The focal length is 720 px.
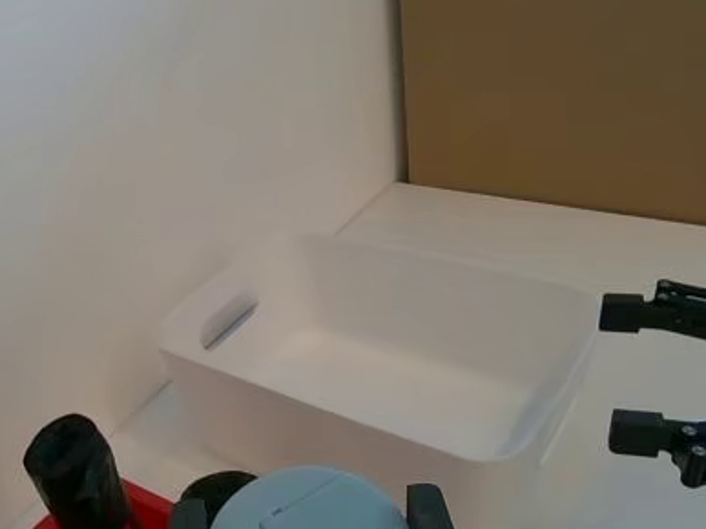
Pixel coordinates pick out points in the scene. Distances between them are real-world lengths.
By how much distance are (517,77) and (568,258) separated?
21.8 centimetres

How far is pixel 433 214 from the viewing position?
90.5 centimetres

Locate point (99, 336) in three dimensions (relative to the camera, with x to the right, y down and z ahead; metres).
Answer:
(-0.213, 0.061, 0.586)

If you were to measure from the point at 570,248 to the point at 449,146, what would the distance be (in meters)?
0.213

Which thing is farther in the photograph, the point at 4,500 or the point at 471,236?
the point at 471,236

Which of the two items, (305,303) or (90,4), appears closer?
(90,4)

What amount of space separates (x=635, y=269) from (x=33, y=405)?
1.950 ft

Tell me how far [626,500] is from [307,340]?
309mm

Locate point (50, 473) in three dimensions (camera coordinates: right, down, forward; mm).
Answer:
(-161, 111, 364)

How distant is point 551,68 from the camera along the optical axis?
0.827 m

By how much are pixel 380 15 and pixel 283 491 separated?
2.602ft

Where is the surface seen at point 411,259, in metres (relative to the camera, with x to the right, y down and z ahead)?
(0.047, -0.003, 0.608)

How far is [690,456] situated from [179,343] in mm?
398

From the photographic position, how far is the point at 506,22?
82.9cm

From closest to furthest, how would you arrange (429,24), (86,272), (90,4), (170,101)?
(90,4), (86,272), (170,101), (429,24)

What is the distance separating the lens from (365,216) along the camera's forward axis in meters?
0.916

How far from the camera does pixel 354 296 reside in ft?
2.156

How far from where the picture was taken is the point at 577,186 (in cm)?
87.6

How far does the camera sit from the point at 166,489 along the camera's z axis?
56.4 cm

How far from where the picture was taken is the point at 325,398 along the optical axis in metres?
0.636

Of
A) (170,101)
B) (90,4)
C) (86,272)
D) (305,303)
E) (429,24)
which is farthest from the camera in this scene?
(429,24)

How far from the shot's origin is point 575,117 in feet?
2.755

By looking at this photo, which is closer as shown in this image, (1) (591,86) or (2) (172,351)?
(2) (172,351)
